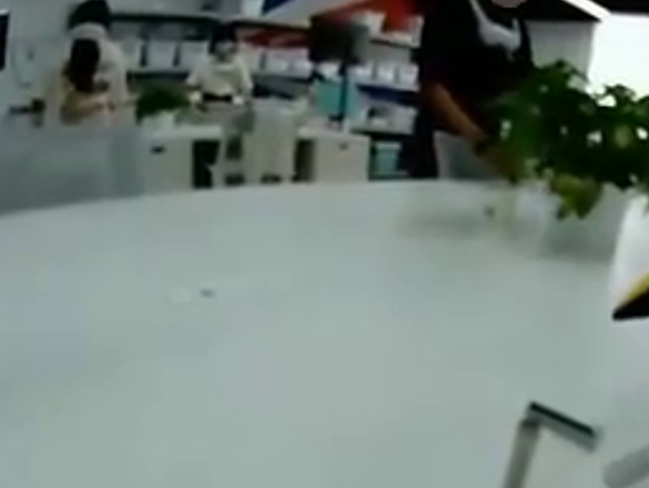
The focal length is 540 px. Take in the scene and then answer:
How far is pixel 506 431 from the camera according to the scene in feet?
1.11

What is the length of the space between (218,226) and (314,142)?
2.37 meters

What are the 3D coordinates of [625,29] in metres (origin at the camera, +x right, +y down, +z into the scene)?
(2.963, -2.367, 4.638)

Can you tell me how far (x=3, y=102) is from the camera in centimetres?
417.6

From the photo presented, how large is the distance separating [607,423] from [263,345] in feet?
0.95

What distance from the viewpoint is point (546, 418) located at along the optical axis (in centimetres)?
34.5

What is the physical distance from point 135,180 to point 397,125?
13.028 feet

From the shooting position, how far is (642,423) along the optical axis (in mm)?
338

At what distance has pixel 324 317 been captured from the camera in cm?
52.4

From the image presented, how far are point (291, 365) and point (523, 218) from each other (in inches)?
32.26

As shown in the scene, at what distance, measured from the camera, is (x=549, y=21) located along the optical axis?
530.7 cm

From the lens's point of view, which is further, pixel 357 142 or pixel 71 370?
pixel 357 142

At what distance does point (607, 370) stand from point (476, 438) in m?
0.18

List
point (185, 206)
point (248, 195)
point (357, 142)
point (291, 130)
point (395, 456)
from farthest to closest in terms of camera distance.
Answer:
point (357, 142), point (291, 130), point (248, 195), point (185, 206), point (395, 456)

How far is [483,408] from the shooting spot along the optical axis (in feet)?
1.21

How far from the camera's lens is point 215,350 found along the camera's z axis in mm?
447

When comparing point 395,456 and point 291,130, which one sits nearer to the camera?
point 395,456

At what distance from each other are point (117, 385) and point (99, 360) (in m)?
0.05

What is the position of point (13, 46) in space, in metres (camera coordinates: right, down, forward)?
(-2.952, -1.867, 4.137)

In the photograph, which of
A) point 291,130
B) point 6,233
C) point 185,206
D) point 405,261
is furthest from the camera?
point 291,130

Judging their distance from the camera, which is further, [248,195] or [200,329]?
[248,195]

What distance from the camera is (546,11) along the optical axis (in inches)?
209.67

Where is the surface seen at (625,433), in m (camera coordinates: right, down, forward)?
(0.216, 0.137, 0.328)
